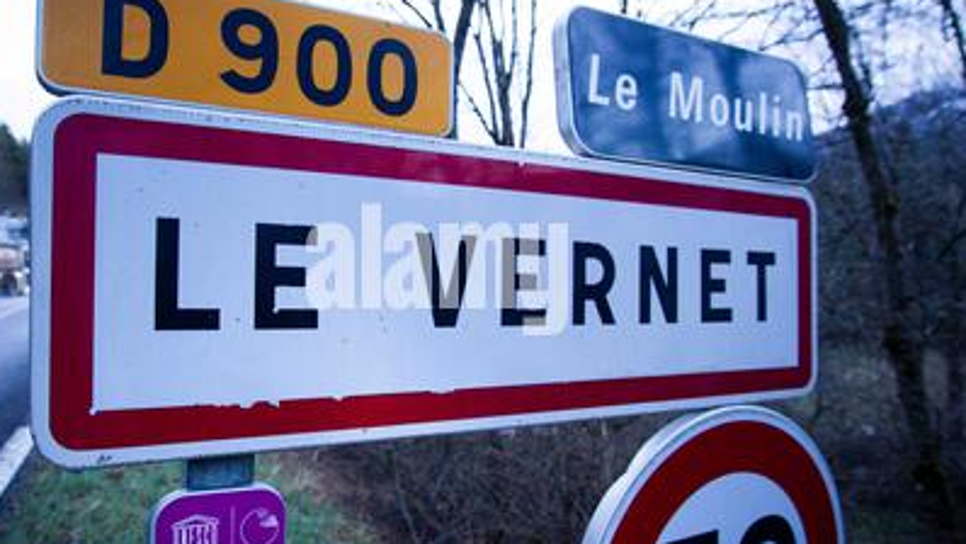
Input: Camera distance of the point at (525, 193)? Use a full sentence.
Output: The camera is separated from the point at (525, 193) by 134 centimetres.
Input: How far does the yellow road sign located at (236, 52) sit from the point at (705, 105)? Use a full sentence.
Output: The point at (705, 105) and the yellow road sign located at (236, 52) are 84 centimetres apart.
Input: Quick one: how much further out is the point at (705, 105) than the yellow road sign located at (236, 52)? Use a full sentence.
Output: The extra depth of the point at (705, 105) over the yellow road sign located at (236, 52) is 28 centimetres.
